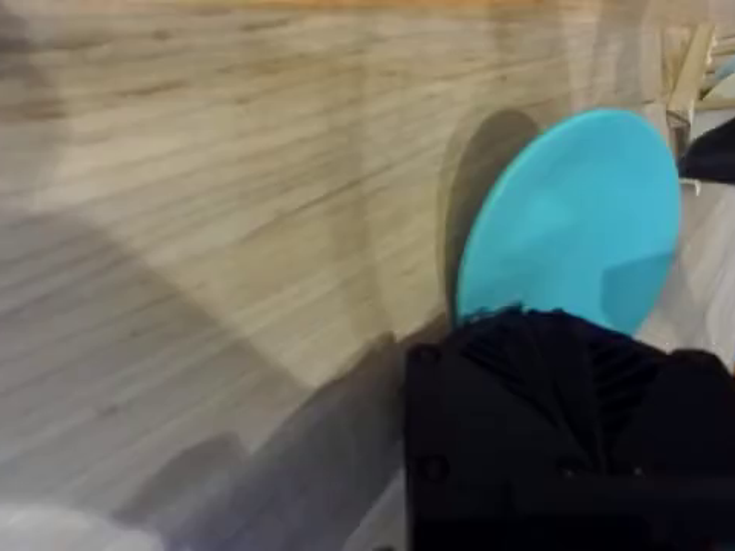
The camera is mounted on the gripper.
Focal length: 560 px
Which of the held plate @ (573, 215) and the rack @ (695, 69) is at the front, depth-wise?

the held plate

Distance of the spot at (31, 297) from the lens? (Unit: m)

0.090 m

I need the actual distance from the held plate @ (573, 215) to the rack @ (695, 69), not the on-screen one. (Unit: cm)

31.0 cm

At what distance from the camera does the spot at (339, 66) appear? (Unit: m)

0.138 m

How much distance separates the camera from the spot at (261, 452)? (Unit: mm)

127 mm

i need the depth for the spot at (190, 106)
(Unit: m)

0.108 m

